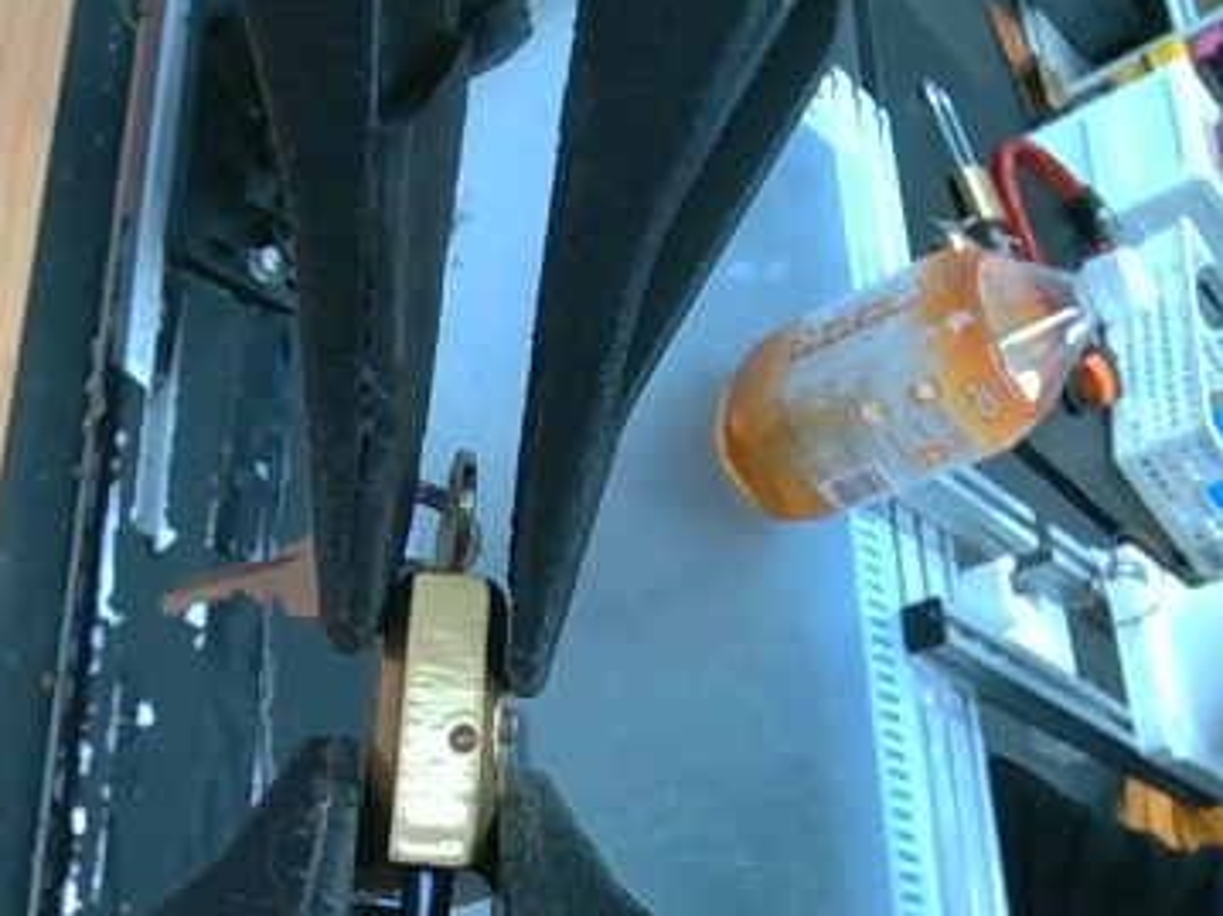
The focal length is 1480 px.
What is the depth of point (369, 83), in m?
0.109
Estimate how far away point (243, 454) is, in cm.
52.3
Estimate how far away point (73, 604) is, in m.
0.467
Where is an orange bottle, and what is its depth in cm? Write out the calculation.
Location: (914, 376)
Edge pixels: (890, 279), (980, 459)
Size in pixels = sqrt((980 - 890)^2 + (459 - 279)^2) = 201 px
Physical size ≈ 9.4 cm
Depth = focal length * physical size / size in pixels = 1480 * 9.4 / 201 = 69.2 cm
